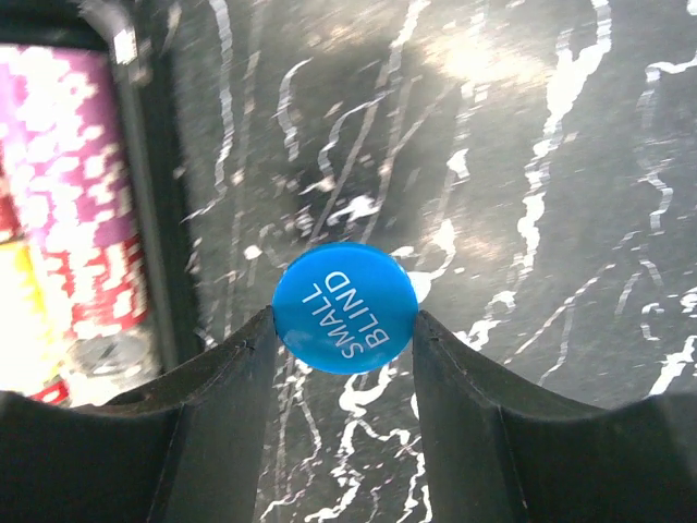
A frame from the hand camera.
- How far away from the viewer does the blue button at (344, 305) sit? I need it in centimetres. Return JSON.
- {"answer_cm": 14.1}
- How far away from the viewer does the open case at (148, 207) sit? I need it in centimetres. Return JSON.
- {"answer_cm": 16.1}
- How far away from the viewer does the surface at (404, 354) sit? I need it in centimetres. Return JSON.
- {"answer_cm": 22.5}
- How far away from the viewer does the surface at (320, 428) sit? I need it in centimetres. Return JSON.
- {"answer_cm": 25.0}
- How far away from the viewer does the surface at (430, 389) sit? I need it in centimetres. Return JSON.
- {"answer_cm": 10.7}
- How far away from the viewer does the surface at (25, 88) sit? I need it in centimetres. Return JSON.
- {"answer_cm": 13.3}
